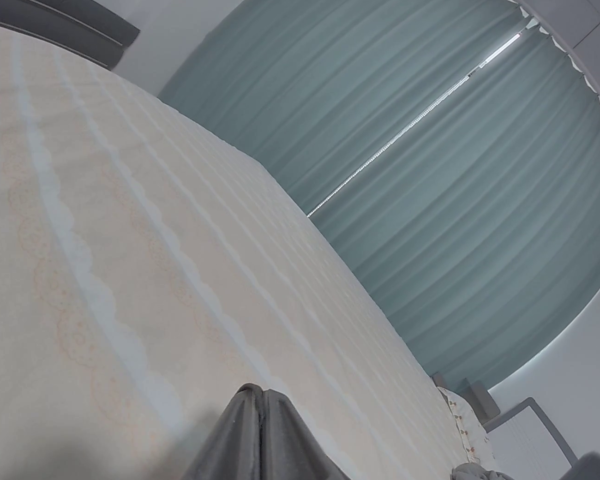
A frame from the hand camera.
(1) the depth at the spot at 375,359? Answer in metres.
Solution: 0.426 metres
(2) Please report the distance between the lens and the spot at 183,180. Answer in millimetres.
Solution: 271 millimetres
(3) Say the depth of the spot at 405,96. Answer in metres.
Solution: 1.313 metres
